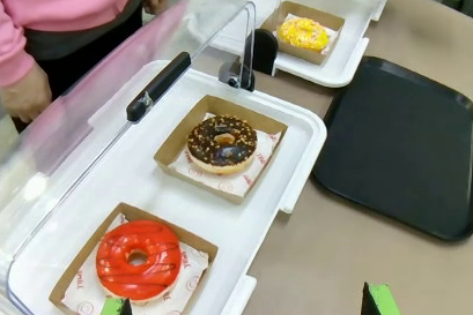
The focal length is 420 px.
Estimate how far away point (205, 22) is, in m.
0.456
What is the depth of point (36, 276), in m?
0.439
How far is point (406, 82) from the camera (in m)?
0.713
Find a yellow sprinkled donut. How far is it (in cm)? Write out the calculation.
Location: (300, 31)
Opposite edges: (279, 27), (328, 38)
Size in the image = √((328 - 279)² + (38 - 27)²) = 50 px
True size ≈ 9.0 cm
Depth = focal length · true size / size in the image = 420 · 9.0 / 50 = 75.6 cm
